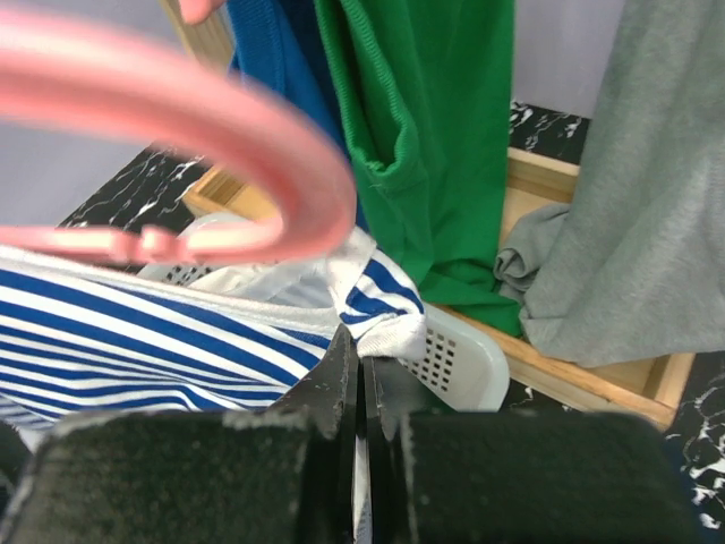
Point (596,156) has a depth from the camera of 304 mm.
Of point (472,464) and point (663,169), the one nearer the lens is point (472,464).
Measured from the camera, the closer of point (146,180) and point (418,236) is point (418,236).
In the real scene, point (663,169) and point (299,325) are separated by 205 mm, point to point.
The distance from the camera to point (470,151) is 346 mm.
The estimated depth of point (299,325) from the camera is 157 mm.
